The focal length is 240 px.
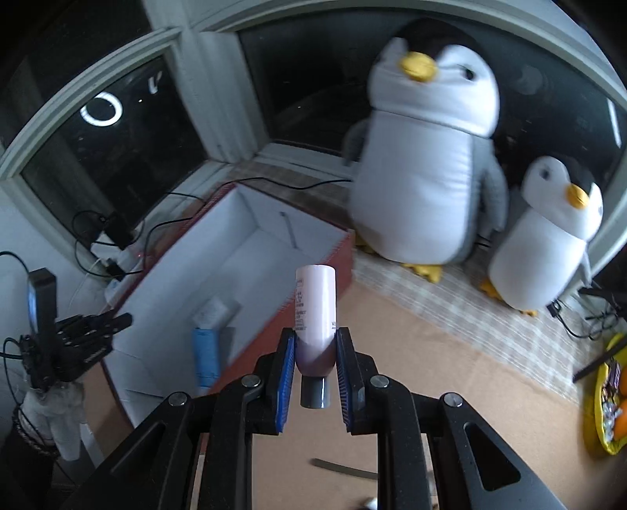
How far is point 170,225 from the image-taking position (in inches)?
17.27

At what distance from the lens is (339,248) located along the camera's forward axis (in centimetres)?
22.7

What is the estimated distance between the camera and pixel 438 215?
219mm

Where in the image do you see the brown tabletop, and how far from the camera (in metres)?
(470,372), 0.224 metres

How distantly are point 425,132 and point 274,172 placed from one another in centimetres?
35.9

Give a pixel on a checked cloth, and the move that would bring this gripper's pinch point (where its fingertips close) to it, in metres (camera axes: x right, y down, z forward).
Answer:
(431, 286), offset (0.152, -0.018, 0.161)

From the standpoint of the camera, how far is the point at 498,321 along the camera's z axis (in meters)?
0.247

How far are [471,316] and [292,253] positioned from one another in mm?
261

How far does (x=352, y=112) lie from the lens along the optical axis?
12.89 inches

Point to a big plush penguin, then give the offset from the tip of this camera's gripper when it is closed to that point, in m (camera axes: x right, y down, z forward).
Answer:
(427, 157), offset (0.102, -0.141, 0.056)

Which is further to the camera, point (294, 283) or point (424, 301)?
point (294, 283)

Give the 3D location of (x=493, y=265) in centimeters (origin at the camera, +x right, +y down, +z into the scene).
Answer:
(22.4, -0.8, 24.1)

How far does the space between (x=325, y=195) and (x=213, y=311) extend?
26.2 cm

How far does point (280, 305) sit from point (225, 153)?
1.305 feet

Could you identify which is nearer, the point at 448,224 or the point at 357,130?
the point at 448,224

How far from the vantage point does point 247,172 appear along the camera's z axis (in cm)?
48.8

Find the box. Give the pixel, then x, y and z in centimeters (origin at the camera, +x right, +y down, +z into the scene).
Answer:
[251,251], at (-9.6, -3.2, 36.1)

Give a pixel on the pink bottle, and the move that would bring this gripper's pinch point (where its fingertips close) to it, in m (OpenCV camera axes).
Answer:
(316, 302), offset (0.000, -0.023, -0.019)

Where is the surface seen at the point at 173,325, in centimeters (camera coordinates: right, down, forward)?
(-21.2, 7.9, 31.4)

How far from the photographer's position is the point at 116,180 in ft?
1.097

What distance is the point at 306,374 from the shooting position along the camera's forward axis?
107mm

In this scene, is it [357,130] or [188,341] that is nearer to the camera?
[357,130]

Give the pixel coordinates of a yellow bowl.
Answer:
(600, 408)
